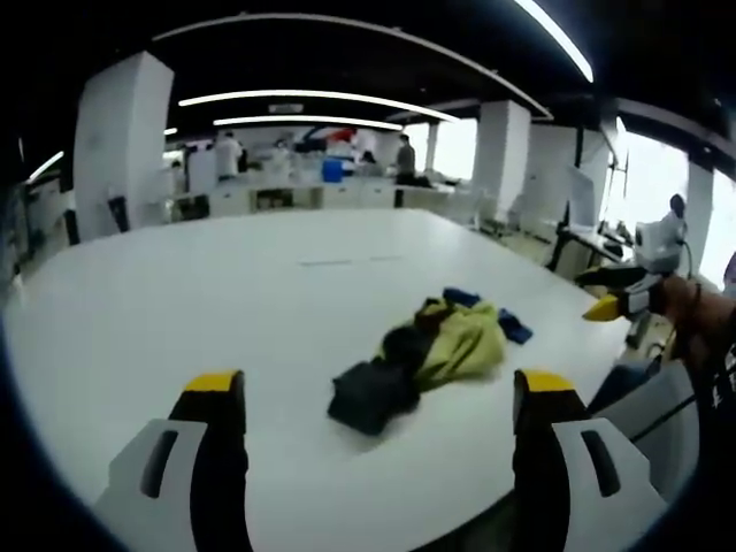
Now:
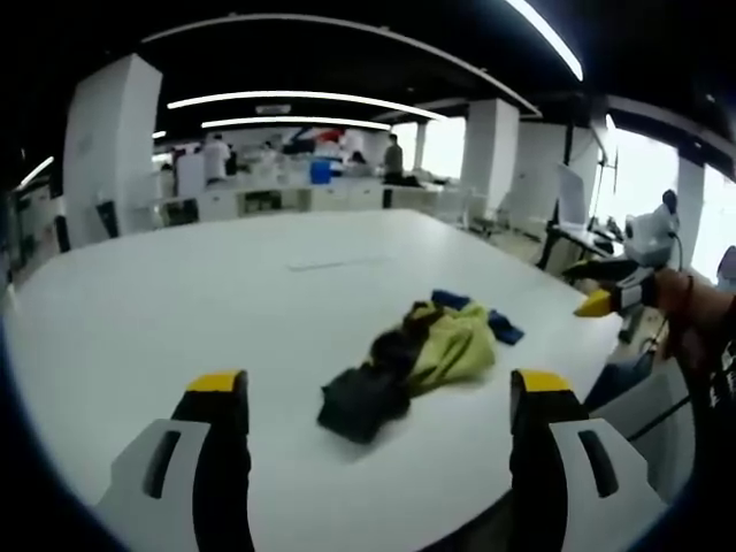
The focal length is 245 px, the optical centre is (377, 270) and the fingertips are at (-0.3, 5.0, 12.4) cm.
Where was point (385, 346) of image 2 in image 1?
[397, 341]
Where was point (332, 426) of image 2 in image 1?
[342, 418]
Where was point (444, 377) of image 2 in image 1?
[454, 373]
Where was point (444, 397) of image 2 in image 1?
[453, 392]
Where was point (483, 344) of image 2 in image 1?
[493, 341]
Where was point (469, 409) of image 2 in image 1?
[478, 405]
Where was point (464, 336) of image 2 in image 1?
[474, 333]
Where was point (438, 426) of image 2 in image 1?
[447, 420]
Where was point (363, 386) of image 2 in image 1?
[374, 380]
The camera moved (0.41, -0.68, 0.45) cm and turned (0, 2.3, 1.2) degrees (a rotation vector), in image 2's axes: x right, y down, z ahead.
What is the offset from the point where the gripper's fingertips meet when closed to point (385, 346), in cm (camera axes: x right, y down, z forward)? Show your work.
Same point in image 1: (397, 341)
Lens distortion: small
With the camera's turn undone = (397, 341) rotated by (0, -2.3, -1.2) degrees = (389, 340)
Disparity in y = 340 - 346 = -6 px, too small to triangulate
Depth ≈ 28.9 cm
Right of the camera ≈ 1.1 cm
Down from the camera ≈ 9.3 cm
From the fingertips = (right, down, depth) - fingertips = (1.1, 9.3, 28.9) - (-0.3, 5.0, 12.4) = (1.4, 4.3, 16.5) cm
Between the fingers? no
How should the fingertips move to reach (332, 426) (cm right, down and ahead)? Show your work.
Same point in image 1: (342, 418)
Lens distortion: too large to triangulate
Depth ≈ 21.6 cm
Right of the camera ≈ -4.6 cm
Down from the camera ≈ 16.4 cm
From the fingertips = (right, down, depth) - fingertips = (-4.6, 16.4, 21.6) - (-0.3, 5.0, 12.4) = (-4.3, 11.4, 9.2) cm
Between the fingers? no
